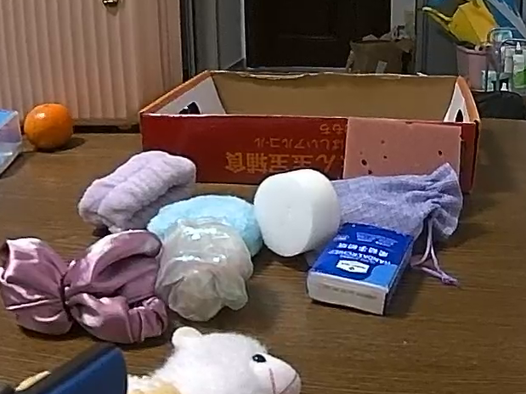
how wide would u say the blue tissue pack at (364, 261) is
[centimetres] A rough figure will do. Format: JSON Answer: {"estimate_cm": 6}
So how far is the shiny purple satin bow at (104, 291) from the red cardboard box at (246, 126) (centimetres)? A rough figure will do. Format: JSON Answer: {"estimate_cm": 26}
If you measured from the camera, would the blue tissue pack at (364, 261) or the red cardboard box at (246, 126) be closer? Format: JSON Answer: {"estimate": "blue tissue pack"}
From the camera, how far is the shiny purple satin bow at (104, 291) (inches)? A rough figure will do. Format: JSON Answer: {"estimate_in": 14}
